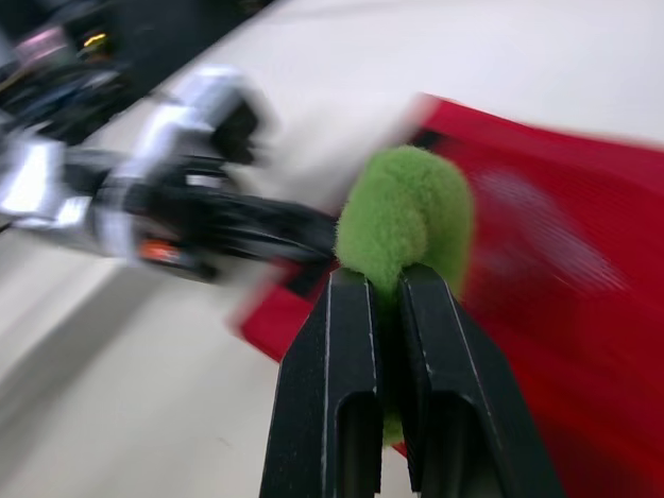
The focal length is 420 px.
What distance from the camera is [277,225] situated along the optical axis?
204 mm

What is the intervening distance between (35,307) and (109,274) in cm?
6.5

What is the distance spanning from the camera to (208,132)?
239 mm

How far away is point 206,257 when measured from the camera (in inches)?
8.84

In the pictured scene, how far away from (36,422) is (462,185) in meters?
0.262

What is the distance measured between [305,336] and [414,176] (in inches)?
1.75

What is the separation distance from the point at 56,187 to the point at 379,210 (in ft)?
0.719

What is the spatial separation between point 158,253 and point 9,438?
14.1 cm

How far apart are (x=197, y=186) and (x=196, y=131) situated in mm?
41

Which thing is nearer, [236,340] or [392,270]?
[392,270]

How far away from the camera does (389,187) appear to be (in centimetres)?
8.9

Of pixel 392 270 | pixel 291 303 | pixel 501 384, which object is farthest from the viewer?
pixel 291 303

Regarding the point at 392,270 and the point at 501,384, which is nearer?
the point at 501,384

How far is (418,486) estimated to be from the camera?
0.068m

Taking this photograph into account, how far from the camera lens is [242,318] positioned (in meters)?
0.209

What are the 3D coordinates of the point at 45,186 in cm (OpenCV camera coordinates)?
(-15.9, -3.5, 22.9)

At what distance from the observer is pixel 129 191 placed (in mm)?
199

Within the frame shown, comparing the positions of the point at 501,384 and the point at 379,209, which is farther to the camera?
the point at 379,209

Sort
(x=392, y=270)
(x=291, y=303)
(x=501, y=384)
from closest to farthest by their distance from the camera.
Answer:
(x=501, y=384), (x=392, y=270), (x=291, y=303)

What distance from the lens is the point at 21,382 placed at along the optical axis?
25.8cm

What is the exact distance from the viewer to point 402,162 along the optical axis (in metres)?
0.094

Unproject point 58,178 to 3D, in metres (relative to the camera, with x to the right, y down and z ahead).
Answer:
(-0.152, -0.039, 0.229)

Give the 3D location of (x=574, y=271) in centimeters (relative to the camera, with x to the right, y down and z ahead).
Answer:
(9.4, 0.9, 15.9)
